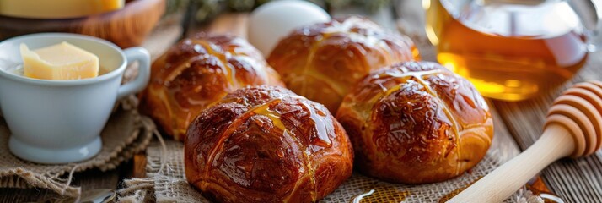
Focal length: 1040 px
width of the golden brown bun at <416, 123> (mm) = 83
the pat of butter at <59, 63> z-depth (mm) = 556
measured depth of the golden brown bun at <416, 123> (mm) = 543
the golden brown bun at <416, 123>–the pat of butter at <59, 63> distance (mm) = 192
